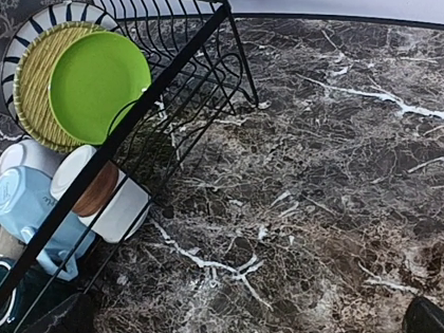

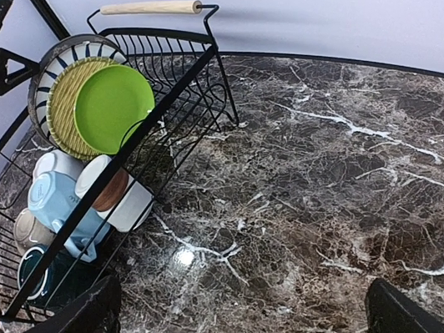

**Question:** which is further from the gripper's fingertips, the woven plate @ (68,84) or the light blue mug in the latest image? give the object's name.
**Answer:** woven plate

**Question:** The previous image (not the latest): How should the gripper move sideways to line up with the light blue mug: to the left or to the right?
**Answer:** left

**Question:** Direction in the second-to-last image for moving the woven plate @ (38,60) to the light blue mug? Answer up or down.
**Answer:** down

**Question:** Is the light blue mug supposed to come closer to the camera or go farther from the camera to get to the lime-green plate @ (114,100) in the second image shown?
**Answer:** farther

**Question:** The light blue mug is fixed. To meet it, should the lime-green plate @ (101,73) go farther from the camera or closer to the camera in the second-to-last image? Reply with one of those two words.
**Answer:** closer

